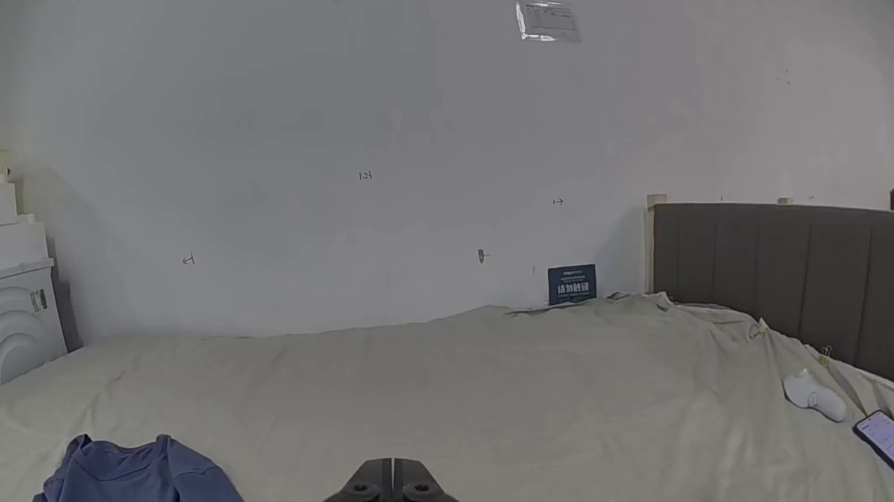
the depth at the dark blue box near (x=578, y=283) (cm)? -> 123.1 centimeters
